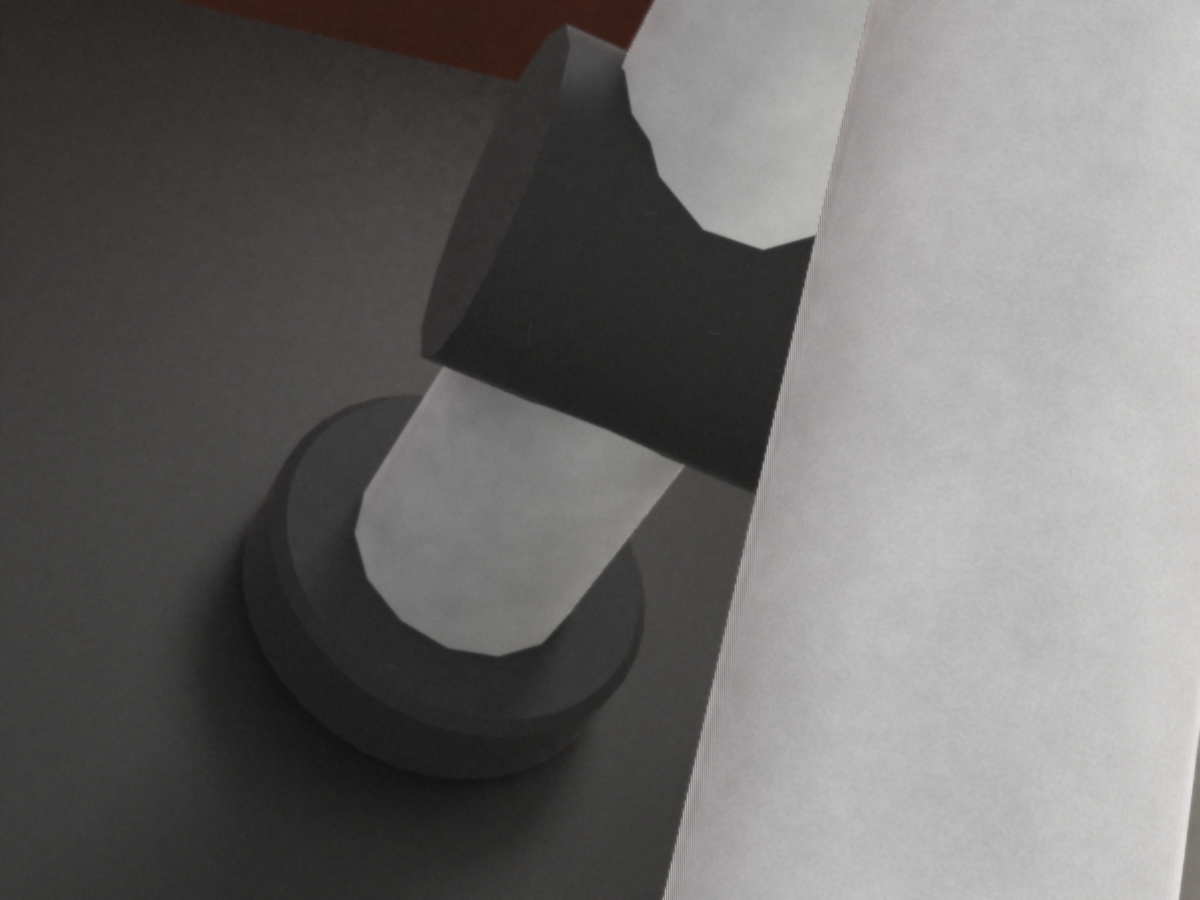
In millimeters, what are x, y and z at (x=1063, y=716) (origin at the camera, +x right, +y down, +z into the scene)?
(65, 38, 360)

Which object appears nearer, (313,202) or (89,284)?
(89,284)

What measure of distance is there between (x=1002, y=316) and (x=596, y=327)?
10.65 inches

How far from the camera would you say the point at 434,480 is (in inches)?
29.22

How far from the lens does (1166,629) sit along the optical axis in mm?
378

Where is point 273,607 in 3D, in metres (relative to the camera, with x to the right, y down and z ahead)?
(-0.100, 0.048, 0.779)

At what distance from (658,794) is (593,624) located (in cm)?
6.2

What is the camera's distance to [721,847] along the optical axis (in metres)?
0.363

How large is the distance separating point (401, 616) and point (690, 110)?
21.0 centimetres

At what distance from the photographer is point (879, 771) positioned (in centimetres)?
35.3

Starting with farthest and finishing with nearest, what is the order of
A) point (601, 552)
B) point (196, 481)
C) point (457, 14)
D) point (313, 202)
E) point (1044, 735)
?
1. point (457, 14)
2. point (313, 202)
3. point (196, 481)
4. point (601, 552)
5. point (1044, 735)

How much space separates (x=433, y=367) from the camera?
89.2 centimetres

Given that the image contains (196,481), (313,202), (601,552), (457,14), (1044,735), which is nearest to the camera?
(1044,735)

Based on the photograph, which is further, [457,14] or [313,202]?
[457,14]

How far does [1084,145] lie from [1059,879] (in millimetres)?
123

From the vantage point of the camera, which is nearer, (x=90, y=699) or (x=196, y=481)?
(x=90, y=699)

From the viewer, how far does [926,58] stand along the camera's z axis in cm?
42.7

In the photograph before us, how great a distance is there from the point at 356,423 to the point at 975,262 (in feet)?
1.448

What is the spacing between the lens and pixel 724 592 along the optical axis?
2.915 ft

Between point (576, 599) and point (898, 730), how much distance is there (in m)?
0.426

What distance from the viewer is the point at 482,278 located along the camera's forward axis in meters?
0.649

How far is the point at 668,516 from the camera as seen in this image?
2.946 ft

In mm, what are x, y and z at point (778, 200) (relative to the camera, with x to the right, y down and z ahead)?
(45, -63, 648)
